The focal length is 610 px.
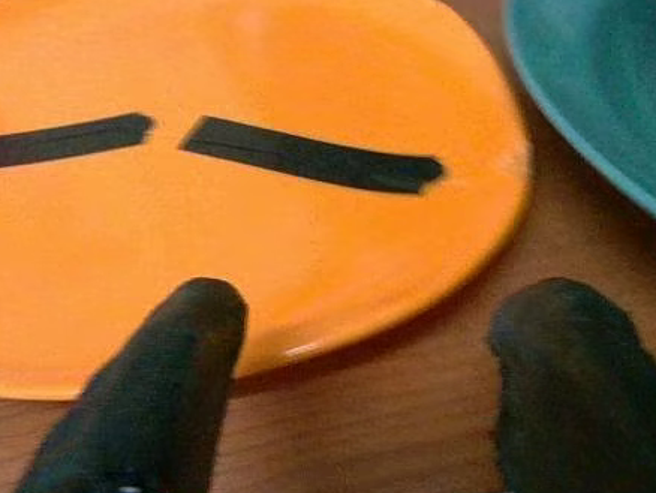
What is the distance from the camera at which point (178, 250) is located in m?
0.156

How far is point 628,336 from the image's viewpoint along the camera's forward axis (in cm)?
7.8

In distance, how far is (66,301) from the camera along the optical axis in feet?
0.488

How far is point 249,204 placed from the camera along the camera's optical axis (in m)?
0.164

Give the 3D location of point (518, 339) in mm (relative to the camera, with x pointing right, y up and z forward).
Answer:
(28, -14, 89)

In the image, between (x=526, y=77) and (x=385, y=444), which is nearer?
(x=385, y=444)

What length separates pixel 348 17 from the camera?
0.699 feet

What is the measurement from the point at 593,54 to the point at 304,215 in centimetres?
9.6

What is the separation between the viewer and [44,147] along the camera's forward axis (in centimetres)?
19.5

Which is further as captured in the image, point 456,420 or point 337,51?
point 337,51

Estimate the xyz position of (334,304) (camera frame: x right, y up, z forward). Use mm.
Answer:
(1, -13, 133)

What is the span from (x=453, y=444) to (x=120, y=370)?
7.2 centimetres

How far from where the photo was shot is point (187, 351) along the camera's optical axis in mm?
77

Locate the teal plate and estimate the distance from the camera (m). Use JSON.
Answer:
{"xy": [623, 116], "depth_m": 0.158}

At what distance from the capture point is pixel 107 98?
8.20 inches

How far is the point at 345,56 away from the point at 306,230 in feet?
0.253

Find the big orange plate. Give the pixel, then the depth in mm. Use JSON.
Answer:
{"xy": [187, 128], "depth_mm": 191}

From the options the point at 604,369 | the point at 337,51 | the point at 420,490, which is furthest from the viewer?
the point at 337,51

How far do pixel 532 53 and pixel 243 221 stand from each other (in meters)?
0.090
